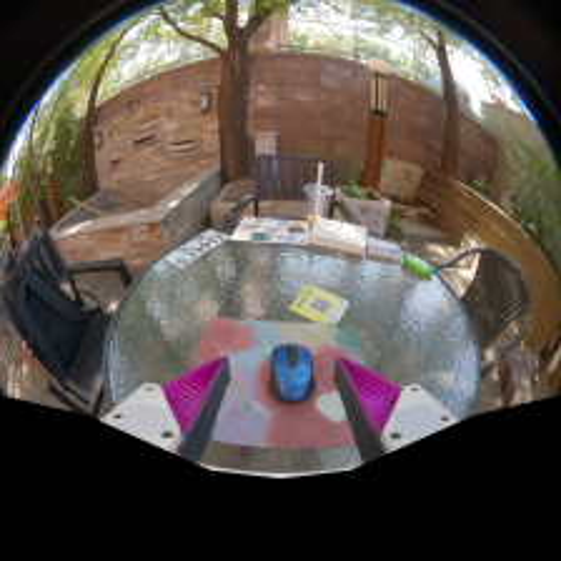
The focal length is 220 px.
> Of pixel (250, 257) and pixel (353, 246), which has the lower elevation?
pixel (250, 257)
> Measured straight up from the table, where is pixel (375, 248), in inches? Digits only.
0.8
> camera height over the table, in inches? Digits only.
11.5
